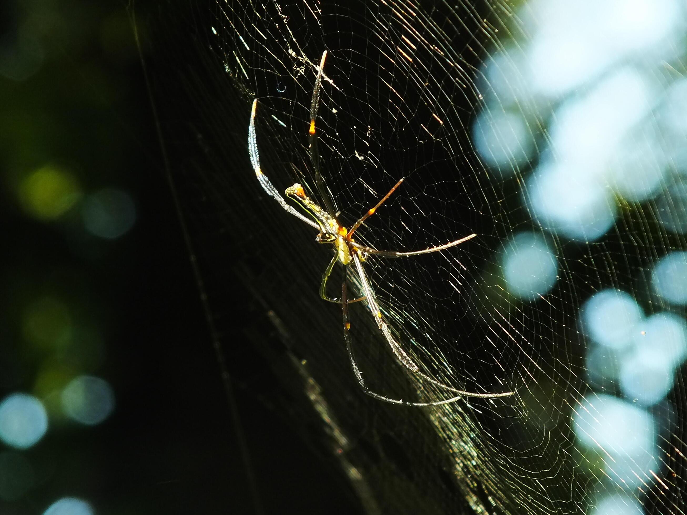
Please tell me the depth of the golden orb weaver spider at (350, 253) as seen from the camera. -> 176 millimeters
Set the gripper width for the golden orb weaver spider at (350, 253): how wide is it? -> 45 millimeters
